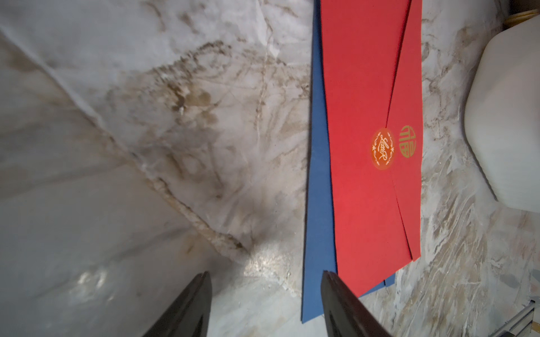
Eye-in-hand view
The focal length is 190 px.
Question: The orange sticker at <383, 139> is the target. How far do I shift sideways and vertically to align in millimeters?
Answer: The offset is 95 millimeters to the right and 42 millimeters up.

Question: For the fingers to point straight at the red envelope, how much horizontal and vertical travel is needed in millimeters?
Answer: Adjust 80 millimeters to the right and 107 millimeters up.

